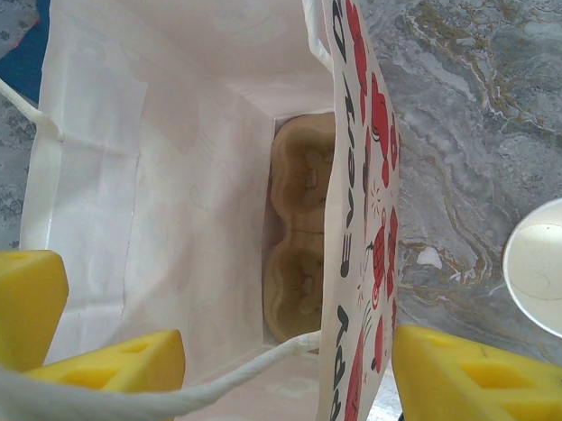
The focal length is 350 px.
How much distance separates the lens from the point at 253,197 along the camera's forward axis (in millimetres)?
308

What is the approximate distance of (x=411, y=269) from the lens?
1.069 ft

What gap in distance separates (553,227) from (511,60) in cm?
15.0

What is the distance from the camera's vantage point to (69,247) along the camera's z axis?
0.496 ft

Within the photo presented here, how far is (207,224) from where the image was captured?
0.243 m

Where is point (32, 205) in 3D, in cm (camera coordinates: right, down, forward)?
(-9.8, -0.2, 13.8)

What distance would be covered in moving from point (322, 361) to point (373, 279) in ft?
0.402

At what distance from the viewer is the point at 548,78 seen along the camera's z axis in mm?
296

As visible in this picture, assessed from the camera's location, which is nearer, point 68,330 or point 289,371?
point 68,330

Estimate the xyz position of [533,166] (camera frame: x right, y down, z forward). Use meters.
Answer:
(0.215, -0.038, 0.295)

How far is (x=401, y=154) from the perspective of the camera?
1.110 feet

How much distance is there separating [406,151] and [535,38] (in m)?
0.142

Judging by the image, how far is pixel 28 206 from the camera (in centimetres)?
13.8

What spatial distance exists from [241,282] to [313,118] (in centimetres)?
15.9

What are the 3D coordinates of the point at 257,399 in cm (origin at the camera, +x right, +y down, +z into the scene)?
(-1.4, 11.1, 20.4)

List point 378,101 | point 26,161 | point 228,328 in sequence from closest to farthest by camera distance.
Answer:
point 378,101 → point 228,328 → point 26,161

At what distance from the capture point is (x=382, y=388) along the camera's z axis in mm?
326

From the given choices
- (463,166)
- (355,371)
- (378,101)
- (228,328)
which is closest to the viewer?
(355,371)

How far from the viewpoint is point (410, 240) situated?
328 millimetres

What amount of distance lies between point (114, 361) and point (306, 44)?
0.184m

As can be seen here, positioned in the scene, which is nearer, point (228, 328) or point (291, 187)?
point (228, 328)

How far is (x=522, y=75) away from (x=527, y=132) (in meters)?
0.051

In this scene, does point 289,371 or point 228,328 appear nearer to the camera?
point 289,371
